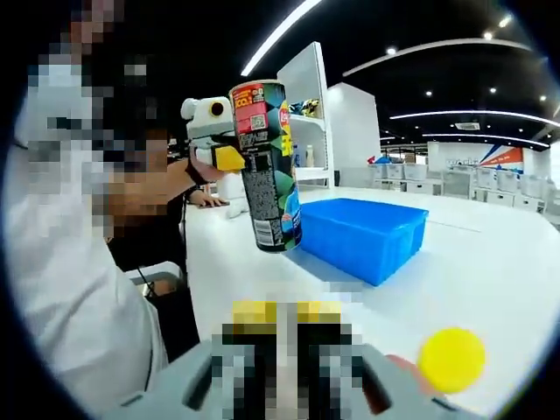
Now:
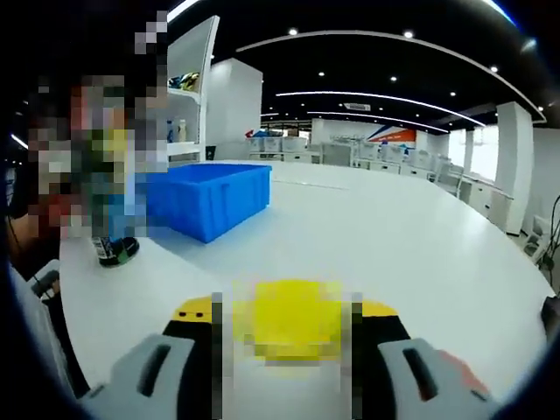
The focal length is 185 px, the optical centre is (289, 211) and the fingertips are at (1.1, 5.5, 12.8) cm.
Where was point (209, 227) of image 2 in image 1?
[382, 273]
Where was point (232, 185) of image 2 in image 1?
[404, 233]
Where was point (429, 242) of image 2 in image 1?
out of view
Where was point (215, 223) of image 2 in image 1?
[387, 269]
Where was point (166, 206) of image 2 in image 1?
[328, 243]
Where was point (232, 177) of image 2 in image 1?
[406, 226]
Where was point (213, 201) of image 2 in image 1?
[390, 250]
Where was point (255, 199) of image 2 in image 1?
[413, 243]
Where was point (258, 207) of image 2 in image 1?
[414, 251]
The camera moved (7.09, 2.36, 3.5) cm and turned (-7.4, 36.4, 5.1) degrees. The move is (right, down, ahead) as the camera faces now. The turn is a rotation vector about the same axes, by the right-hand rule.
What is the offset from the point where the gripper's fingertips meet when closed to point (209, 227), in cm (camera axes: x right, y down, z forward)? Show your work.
Match in image 1: (382, 273)
Lens distortion: too large to triangulate
Depth by eye: about 20.2 cm
Right of the camera: about -9.3 cm
Down from the camera: about 2.0 cm
From the fingertips = (right, down, depth) - fingertips = (-9.3, 2.0, 20.2) - (1.1, 5.5, 12.8) = (-10.4, -3.5, 7.4) cm
Is that point where the fingertips would close? no
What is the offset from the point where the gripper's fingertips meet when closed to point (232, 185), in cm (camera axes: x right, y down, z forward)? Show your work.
Match in image 1: (404, 233)
Lens distortion: too large to triangulate
Depth by eye: about 22.2 cm
Right of the camera: about -7.1 cm
Down from the camera: about -3.1 cm
From the fingertips = (right, down, depth) - fingertips = (-7.1, -3.1, 22.2) - (1.1, 5.5, 12.8) = (-8.2, -8.6, 9.4) cm
Is that point where the fingertips would close? no
